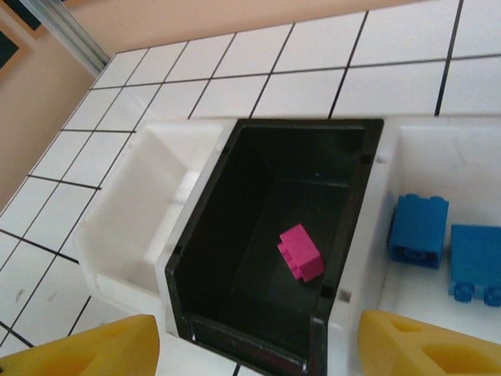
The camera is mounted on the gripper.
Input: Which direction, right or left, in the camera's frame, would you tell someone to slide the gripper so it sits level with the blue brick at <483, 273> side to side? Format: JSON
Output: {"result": "right"}
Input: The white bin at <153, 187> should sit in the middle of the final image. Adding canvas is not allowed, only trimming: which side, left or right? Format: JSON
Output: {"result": "right"}
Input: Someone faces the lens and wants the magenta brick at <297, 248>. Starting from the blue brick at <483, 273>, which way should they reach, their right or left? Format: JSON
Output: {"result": "right"}
